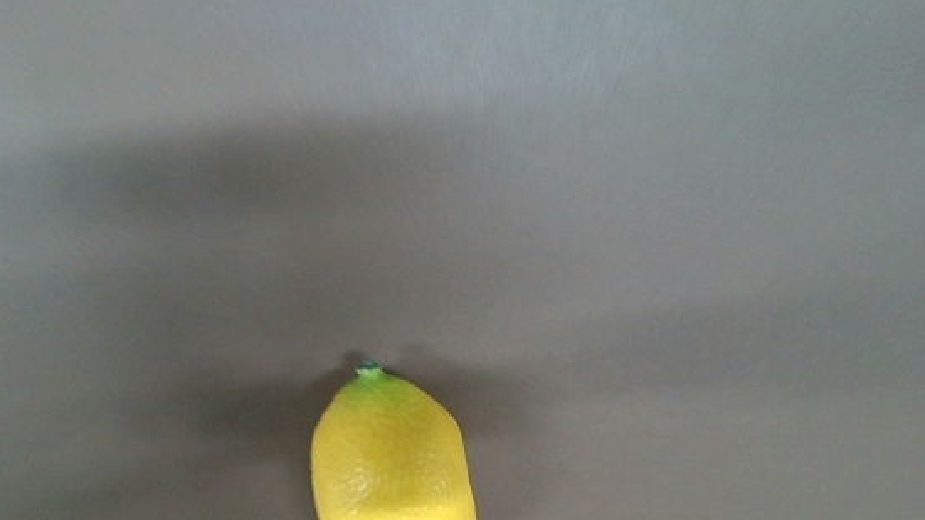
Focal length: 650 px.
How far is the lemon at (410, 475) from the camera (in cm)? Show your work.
True size ≈ 5.4 cm
Opposite edges: (313, 495), (465, 465)
Apparent size = sqrt((465 - 313)^2 + (495 - 465)^2) = 155 px
Depth = focal length * true size / apparent size = 650 * 5.4 / 155 = 22.6 cm
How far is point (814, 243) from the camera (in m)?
0.236
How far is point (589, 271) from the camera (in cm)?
24.1
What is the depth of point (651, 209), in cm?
23.3
